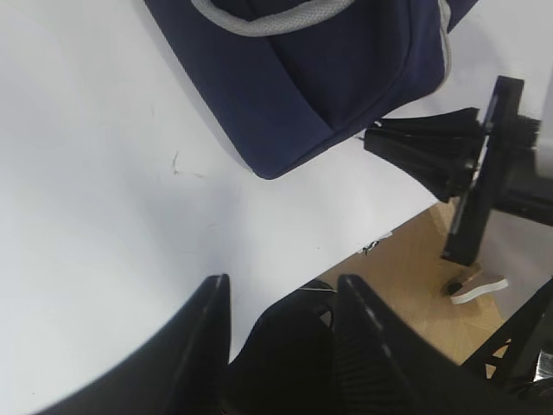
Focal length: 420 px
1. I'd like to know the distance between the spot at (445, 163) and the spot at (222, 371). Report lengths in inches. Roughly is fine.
about 8 in
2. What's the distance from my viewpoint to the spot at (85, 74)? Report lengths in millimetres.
about 368 mm
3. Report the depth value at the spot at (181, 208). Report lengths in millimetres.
about 387 mm
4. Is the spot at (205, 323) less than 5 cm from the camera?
no
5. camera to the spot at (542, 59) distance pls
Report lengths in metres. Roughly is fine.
about 0.56 m
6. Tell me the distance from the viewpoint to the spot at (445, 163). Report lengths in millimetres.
about 268 mm
